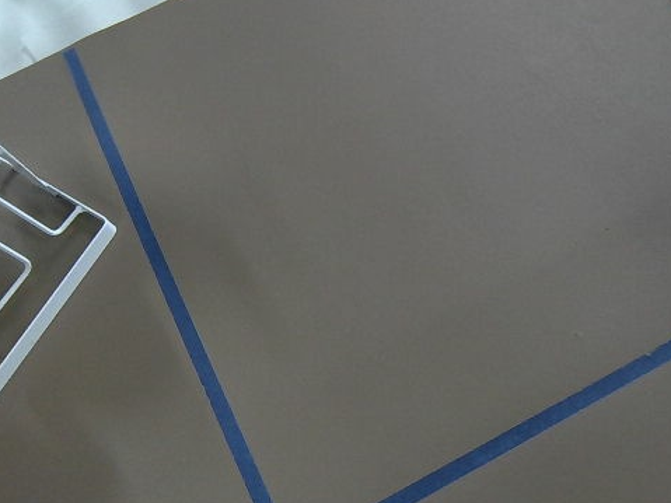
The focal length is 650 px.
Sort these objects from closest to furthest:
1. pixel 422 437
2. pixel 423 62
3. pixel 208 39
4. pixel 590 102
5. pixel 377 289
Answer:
pixel 422 437 < pixel 377 289 < pixel 590 102 < pixel 423 62 < pixel 208 39

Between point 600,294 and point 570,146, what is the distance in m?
0.102

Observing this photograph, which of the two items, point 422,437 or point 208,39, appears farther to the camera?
point 208,39

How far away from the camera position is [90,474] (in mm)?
384

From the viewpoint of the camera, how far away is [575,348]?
1.209ft

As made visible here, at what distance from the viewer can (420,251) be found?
1.330 ft

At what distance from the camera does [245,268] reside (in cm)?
41.9

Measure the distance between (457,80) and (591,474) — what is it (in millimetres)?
267

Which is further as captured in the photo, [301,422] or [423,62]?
[423,62]

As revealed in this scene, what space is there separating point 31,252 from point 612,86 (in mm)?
401

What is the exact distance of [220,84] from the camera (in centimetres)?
47.6

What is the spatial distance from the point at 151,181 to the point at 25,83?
0.137 m

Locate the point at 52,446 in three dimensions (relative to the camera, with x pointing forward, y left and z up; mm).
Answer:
(394, 169, -116)

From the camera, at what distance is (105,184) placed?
1.504ft

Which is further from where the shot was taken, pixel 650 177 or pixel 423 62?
pixel 423 62

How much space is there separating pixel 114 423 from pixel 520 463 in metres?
0.239

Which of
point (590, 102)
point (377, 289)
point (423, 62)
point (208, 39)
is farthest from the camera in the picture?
point (208, 39)

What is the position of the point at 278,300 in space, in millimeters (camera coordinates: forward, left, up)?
(407, 36, -31)

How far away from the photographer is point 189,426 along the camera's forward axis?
385 mm

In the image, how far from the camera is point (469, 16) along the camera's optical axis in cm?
46.7

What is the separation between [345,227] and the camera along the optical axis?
41.9 centimetres

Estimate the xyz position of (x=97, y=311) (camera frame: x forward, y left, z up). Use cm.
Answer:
(42.3, 15.1, -3.9)

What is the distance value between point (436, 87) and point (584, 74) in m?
0.100
